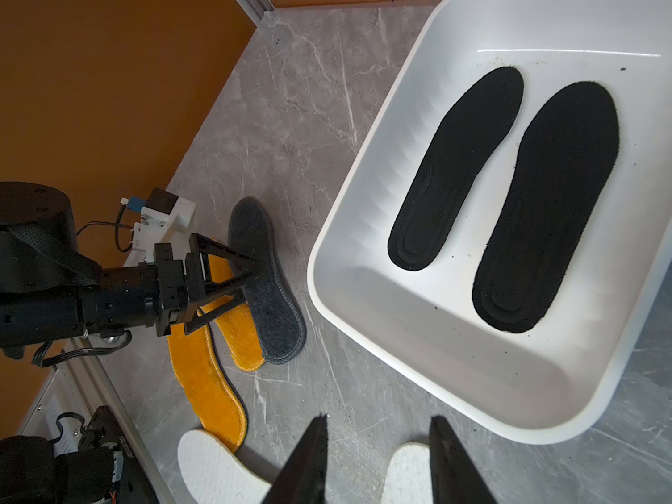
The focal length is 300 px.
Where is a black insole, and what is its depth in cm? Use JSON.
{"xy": [477, 121], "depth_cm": 32.6}
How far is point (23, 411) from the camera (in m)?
0.574
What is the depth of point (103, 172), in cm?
54.2
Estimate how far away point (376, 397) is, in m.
0.303
